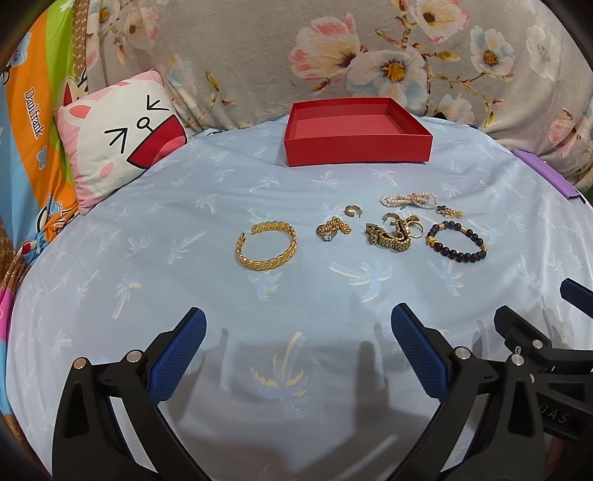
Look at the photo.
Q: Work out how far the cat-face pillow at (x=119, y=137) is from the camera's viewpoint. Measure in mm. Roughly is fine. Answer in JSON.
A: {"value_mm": 372}
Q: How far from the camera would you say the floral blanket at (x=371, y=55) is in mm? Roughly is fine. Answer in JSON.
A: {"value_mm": 400}
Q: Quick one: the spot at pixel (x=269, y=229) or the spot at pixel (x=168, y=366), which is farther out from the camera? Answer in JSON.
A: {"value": "spot at pixel (x=269, y=229)"}
